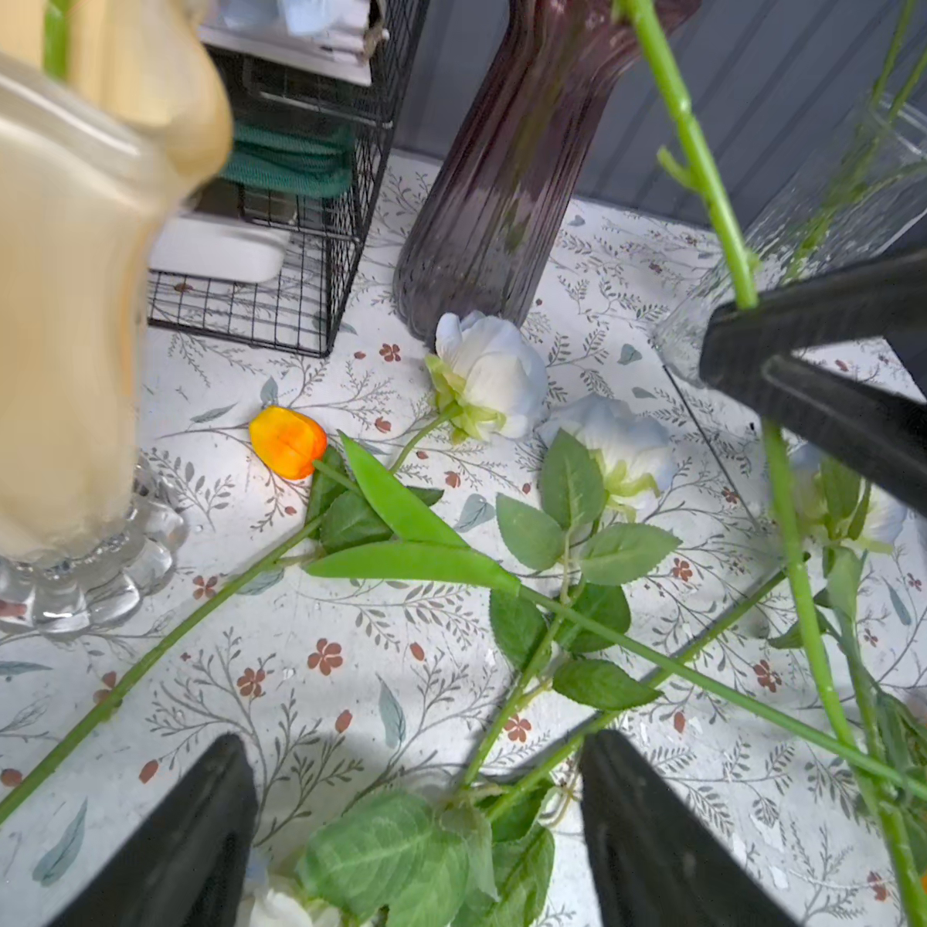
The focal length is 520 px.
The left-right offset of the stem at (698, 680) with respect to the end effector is 0.158 metres to the right.
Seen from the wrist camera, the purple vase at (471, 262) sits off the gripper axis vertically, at 0.045 metres up.
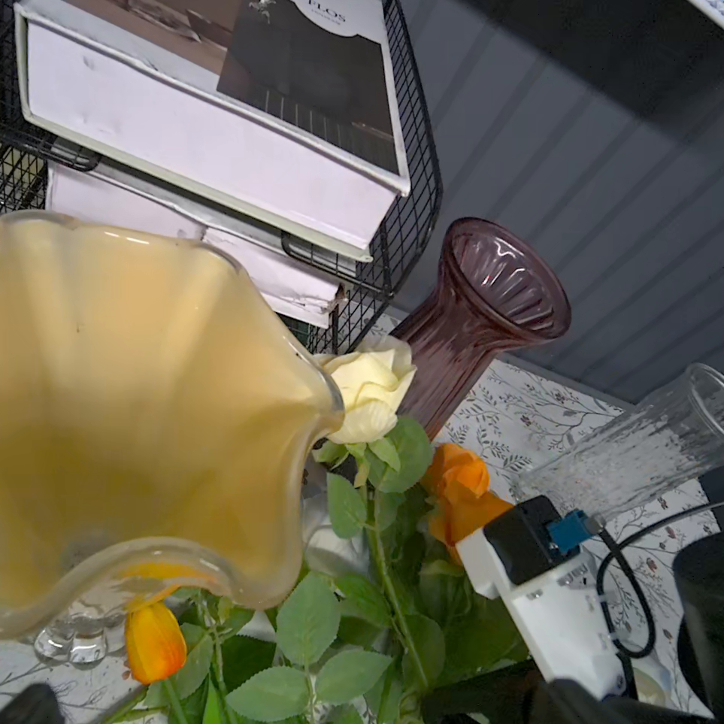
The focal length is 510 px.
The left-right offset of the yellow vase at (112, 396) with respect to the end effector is 0.084 metres to the left.
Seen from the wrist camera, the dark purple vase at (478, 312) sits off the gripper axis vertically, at 0.006 metres up.
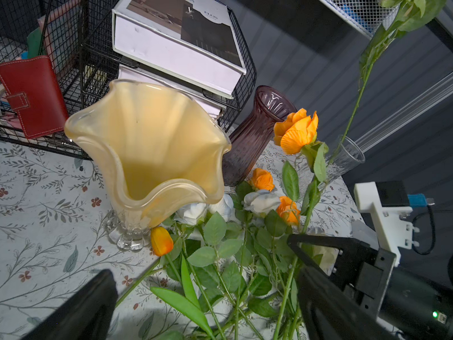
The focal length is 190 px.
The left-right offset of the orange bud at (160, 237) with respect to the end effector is 0.073 metres to the left.
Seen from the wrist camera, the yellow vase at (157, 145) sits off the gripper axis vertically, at 0.001 metres up.
